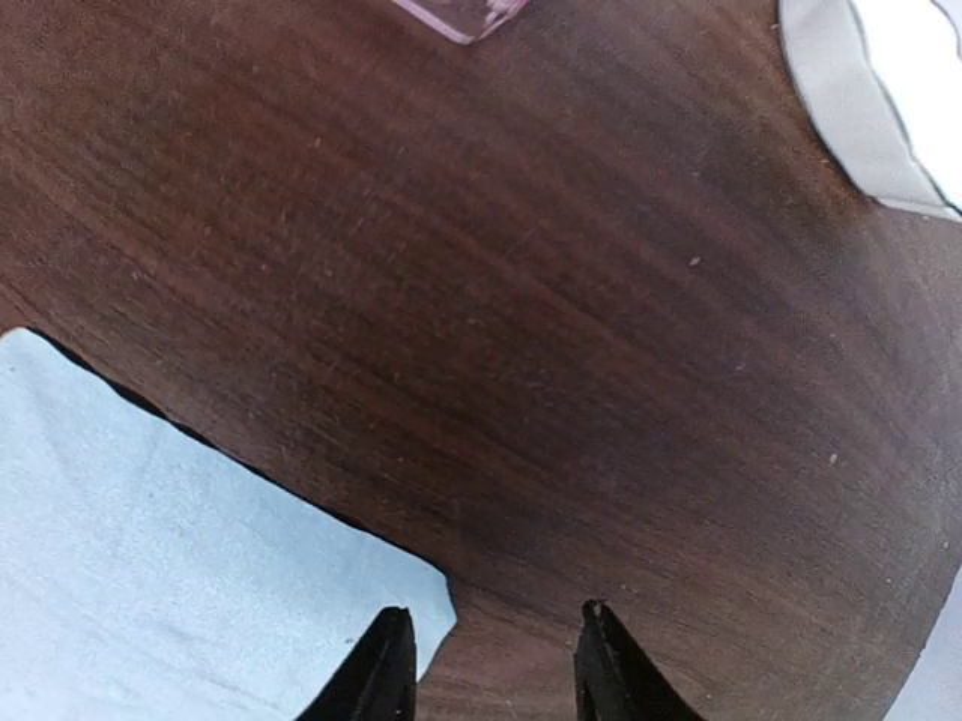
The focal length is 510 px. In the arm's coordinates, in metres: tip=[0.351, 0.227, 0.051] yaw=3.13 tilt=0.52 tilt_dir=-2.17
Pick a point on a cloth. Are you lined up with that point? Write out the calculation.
Cloth: at (178, 589)
Spot straight below the gripper: (456, 569)
Error right in the picture ≈ -0.073 m
Error up in the picture ≈ -0.002 m
Picture right, in the arm's axes = (cos(yaw), sin(yaw)) = (cos(3.13), sin(3.13)) = (-1.000, 0.012)
Picture up, in the arm's axes = (-sin(yaw), cos(yaw)) = (-0.012, -1.000)
Move = error right × picture right + error up × picture up = -0.073 × (-1.000, 0.012) + (-0.002) × (-0.012, -1.000) = (0.073, 0.001) m
New position = tip + move = (0.351, 0.227) + (0.073, 0.001) = (0.424, 0.228) m
Length of the move = √(0.073² + 0.001²) = 0.073 m
Lined up (within 0.02 m)? 0.073 ≥ 0.02, so no
